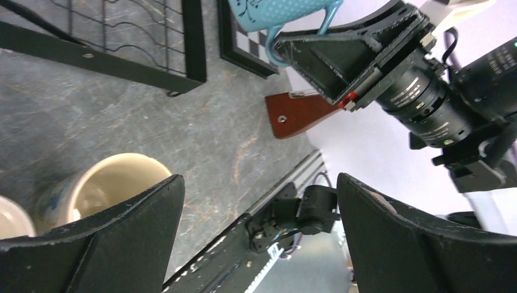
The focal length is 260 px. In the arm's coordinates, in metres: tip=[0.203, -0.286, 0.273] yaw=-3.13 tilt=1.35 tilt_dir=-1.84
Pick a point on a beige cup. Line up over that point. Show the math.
Beige cup: pixel (126, 173)
Spot straight below the gripper: (86, 210)
Gap right in the image ~ -0.005 m (measured in the arm's xy plane; from this camera angle, the point appears right of the landing spot)
Gap up in the image ~ 0.028 m
Image right, in the arm's axes = (cos(yaw), sin(yaw)) = (cos(-3.13), sin(-3.13)) = (-1.000, -0.012)
Image up, in the arm's axes = (-sin(yaw), cos(yaw)) = (0.012, -1.000)
Move = gap right * image right + gap up * image up = -0.005 * (-1.000, -0.012) + 0.028 * (0.012, -1.000) = (0.005, -0.028) m
Target = tip + move = (0.203, -0.286) + (0.005, -0.028) = (0.208, -0.314) m
Distance to move = sqrt(0.005**2 + (-0.028)**2) = 0.028 m
Lined up before the move (within 0.02 m)? 0.028 >= 0.02, so no
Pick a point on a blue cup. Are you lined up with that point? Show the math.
Blue cup: pixel (261, 14)
Spot straight below the gripper: (86, 210)
Gap right in the image ~ 0.025 m
Gap up in the image ~ 0.151 m
Image right, in the arm's axes = (cos(yaw), sin(yaw)) = (cos(-3.13), sin(-3.13)) = (-1.000, -0.012)
Image up, in the arm's axes = (-sin(yaw), cos(yaw)) = (0.012, -1.000)
Move = gap right * image right + gap up * image up = 0.025 * (-1.000, -0.012) + 0.151 * (0.012, -1.000) = (-0.023, -0.151) m
Target = tip + move = (0.203, -0.286) + (-0.023, -0.151) = (0.180, -0.437) m
Distance to move = sqrt((-0.023)**2 + (-0.151)**2) = 0.153 m
Lined up (within 0.02 m)? 0.153 >= 0.02, so no
